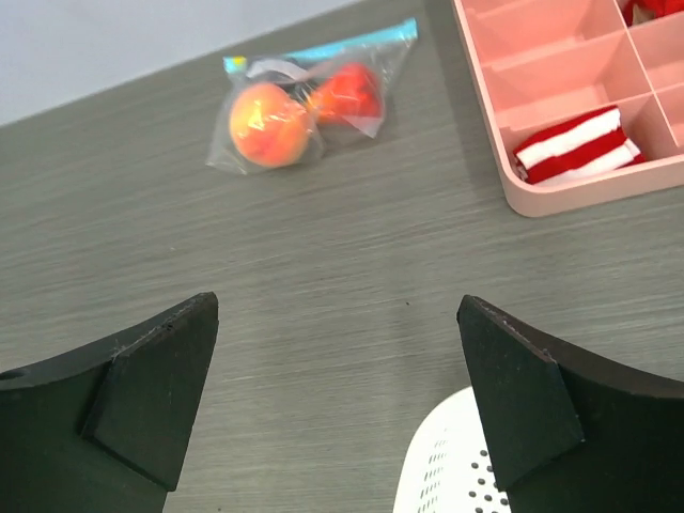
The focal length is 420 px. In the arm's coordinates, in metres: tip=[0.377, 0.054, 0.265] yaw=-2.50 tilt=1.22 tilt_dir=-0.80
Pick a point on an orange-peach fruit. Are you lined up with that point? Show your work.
Orange-peach fruit: at (269, 125)
Going straight down, the gripper lands at: (427, 362)
Gap right in the picture: about -0.124 m
Gap up in the picture: about 0.211 m
Picture right, in the arm's axes = (cos(yaw), sin(yaw)) = (cos(-2.50), sin(-2.50)) = (-0.801, -0.598)
Picture up, in the arm's axes = (-sin(yaw), cos(yaw)) = (0.598, -0.801)
Move = gap right * picture right + gap up * picture up = -0.124 * (-0.801, -0.598) + 0.211 * (0.598, -0.801) = (0.226, -0.095) m
New position = tip + move = (0.377, 0.054) + (0.226, -0.095) = (0.603, -0.041) m
Length of the move = sqrt(0.226^2 + (-0.095)^2) = 0.245 m
Lined up (within 0.02 m)? 0.245 >= 0.02, so no
